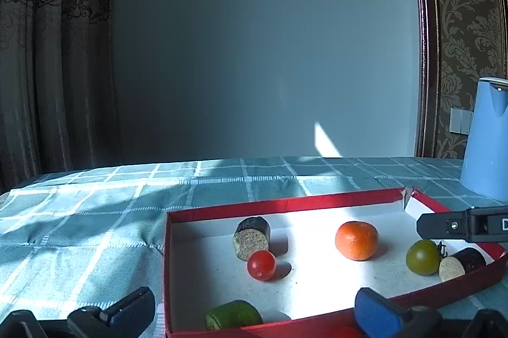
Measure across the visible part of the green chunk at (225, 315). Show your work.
Physical size ≈ 3.4 cm
Opposite edges: (205, 319), (257, 310)
Size in the image = √((257 - 205)² + (319 - 310)²) = 53 px
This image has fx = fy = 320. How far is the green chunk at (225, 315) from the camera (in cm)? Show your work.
Distance = focal length × physical size / size in the image = 320 × 3.4 / 53 = 20.5 cm
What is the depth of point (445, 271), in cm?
24.8
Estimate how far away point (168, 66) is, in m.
1.14
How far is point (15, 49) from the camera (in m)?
0.61
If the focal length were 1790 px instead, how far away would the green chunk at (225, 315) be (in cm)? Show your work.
Distance = focal length × physical size / size in the image = 1790 × 3.4 / 53 = 114.8 cm
